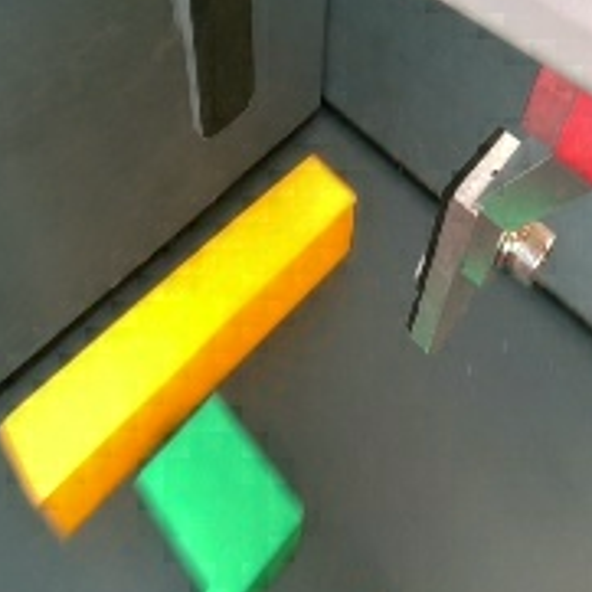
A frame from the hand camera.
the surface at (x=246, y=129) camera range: 34 centimeters.
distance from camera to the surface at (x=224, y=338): 26 centimeters.
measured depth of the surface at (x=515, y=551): 25 centimeters.
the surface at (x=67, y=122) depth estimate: 28 centimeters.
